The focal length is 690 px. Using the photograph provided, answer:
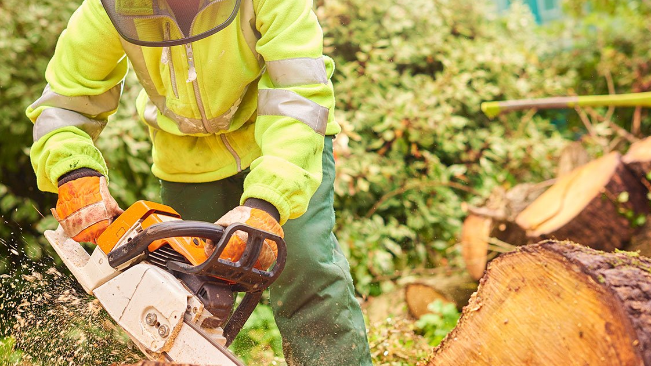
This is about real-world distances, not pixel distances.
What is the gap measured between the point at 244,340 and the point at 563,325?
1763 millimetres

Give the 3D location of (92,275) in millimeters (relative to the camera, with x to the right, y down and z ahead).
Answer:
(-613, 244, 1823)

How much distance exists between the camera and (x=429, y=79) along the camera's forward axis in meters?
5.02

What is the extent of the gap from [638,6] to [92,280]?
7.05 meters

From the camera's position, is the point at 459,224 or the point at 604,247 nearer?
the point at 604,247

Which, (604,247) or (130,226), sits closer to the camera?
(130,226)

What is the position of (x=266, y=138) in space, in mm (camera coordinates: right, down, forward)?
(-161, -122, 1896)

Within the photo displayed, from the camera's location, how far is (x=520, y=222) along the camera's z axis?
13.2 ft

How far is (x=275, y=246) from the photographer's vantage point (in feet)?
5.90

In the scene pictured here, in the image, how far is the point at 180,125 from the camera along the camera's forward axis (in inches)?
85.2

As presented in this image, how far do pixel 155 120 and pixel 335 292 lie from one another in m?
0.81

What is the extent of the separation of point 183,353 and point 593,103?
3479 millimetres

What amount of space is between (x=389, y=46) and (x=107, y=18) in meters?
3.24

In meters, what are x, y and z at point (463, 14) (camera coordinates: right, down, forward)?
(1.12, -1.38, 5.65)

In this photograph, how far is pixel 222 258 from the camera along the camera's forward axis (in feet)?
5.46

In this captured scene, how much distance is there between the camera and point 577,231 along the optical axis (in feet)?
12.1

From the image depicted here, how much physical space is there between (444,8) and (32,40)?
303 centimetres

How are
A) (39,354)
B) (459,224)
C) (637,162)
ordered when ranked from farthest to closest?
(459,224), (637,162), (39,354)

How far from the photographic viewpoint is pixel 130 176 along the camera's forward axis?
12.9 feet

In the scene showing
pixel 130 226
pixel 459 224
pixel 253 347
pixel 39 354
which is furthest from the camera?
pixel 459 224

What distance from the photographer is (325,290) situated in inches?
84.7

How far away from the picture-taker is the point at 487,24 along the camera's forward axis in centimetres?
579

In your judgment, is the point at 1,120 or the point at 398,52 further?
the point at 398,52
